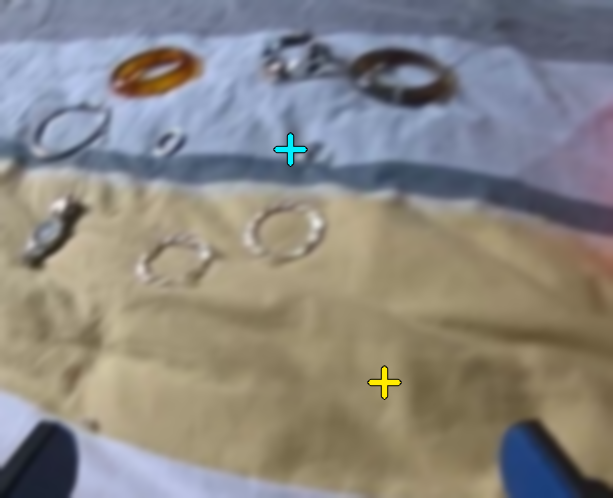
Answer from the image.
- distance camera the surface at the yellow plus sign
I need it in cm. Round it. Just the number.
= 21
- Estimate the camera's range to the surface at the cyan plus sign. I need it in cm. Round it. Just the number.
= 33
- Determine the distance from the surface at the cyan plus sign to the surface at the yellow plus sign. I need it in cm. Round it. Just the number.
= 17
